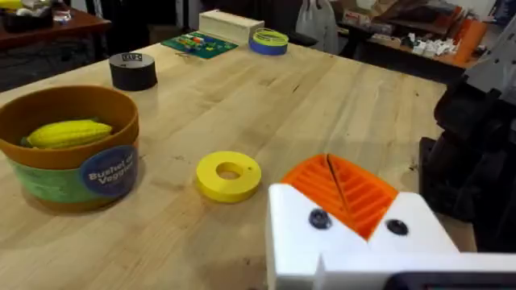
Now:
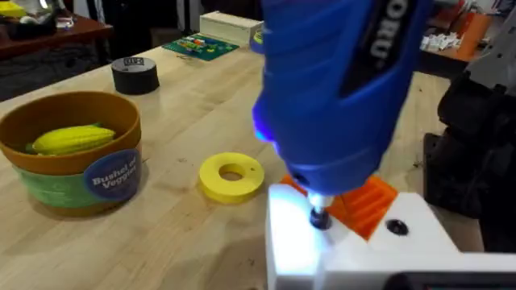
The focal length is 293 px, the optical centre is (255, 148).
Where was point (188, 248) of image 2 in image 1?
[183, 246]
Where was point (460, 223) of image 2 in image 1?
[454, 226]
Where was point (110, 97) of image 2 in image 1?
[108, 92]
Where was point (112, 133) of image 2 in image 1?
[109, 128]
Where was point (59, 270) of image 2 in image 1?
[52, 265]
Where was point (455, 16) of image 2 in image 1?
[452, 22]
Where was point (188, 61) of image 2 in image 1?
[186, 59]
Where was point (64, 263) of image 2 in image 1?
[58, 259]
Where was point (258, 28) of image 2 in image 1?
[258, 28]
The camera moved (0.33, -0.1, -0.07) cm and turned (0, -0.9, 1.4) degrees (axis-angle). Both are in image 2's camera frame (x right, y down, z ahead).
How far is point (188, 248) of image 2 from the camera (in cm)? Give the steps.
In image 1: (183, 246)
Lens distortion: small
With the camera's turn undone = (183, 246) rotated by (0, 0.9, -1.4) degrees = (190, 247)
Parallax in x = 190 - 188 = 2 px, too small to triangulate
Estimated depth ≈ 31.8 cm
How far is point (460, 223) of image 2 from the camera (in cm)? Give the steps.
In image 1: (454, 226)
Lens distortion: small
With the camera's turn undone = (454, 226) rotated by (0, 0.9, -1.4) degrees = (463, 222)
Parallax in x = 463 - 460 = 3 px, too small to triangulate
Estimated depth ≈ 39.1 cm
